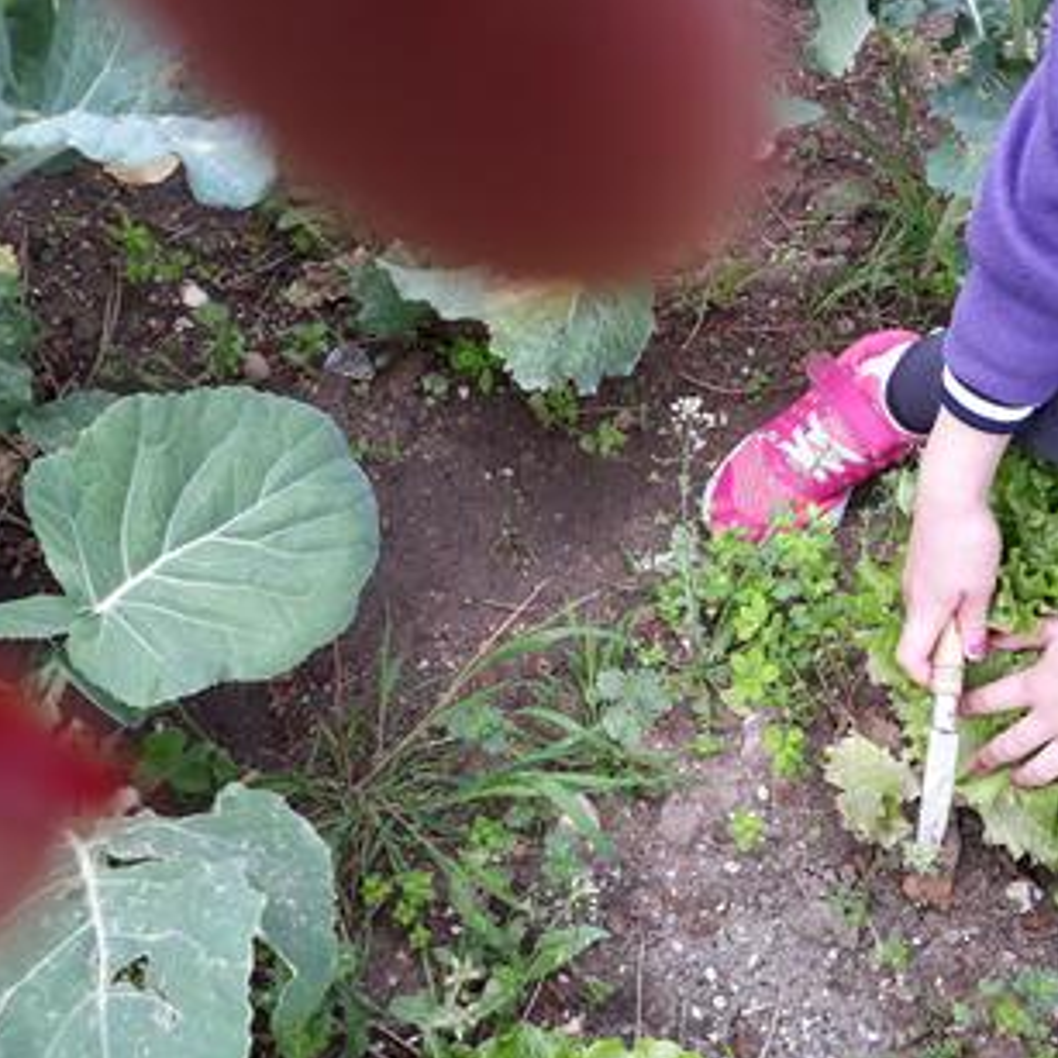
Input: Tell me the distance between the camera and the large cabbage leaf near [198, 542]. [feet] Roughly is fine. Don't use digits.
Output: six feet
